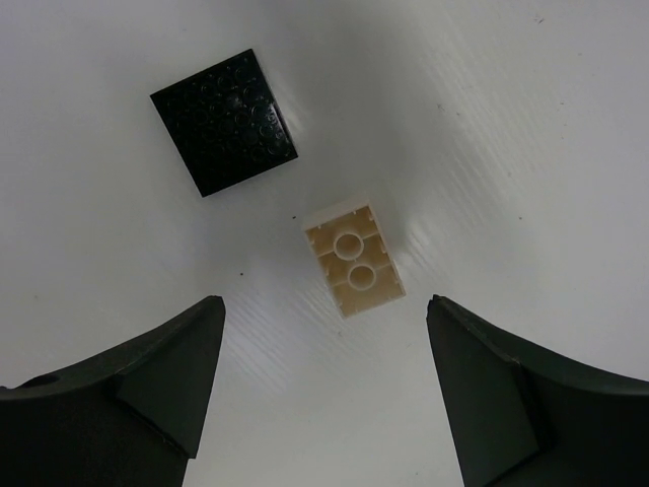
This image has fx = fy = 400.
Estimate the camera's range to the pale tan lego at pixel (348, 244). In cm, please. -> 17.5 centimetres
Planning a pinch grasp on the pale tan lego at pixel (348, 244): how wide is it? In cm, please. -> 3.0 centimetres
how long is the thing, the pale tan lego at pixel (348, 244)
In cm, please. -> 5.0 centimetres
